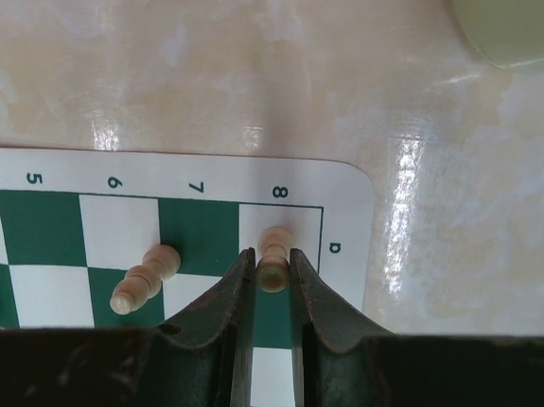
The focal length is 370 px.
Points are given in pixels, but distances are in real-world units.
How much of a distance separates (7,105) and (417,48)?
0.571ft

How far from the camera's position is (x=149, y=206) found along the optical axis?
0.169m

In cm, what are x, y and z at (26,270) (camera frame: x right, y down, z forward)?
(-11.9, 3.3, 18.2)

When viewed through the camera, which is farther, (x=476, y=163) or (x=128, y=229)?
(x=128, y=229)

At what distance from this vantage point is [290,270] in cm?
12.8

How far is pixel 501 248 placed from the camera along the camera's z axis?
6.31 inches

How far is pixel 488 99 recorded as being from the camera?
14.5cm

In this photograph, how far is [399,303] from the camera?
171 millimetres

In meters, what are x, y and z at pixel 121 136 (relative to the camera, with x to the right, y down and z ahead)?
(-0.065, -0.029, 0.162)

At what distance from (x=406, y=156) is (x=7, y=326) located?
0.696 ft

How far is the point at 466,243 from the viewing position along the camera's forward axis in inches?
6.34

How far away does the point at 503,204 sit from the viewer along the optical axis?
155 mm

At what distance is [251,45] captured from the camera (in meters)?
0.148

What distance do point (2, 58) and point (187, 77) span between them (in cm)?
8.0

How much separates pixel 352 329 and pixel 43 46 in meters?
0.165

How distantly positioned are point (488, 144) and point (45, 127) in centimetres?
18.9

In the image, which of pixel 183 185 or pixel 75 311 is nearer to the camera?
pixel 183 185

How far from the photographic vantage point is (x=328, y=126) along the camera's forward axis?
0.153m

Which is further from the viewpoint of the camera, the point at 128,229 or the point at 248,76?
the point at 128,229

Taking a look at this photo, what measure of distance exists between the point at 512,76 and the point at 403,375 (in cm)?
15.3

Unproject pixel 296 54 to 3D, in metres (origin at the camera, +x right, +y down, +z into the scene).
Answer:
(0.010, -0.059, 0.147)
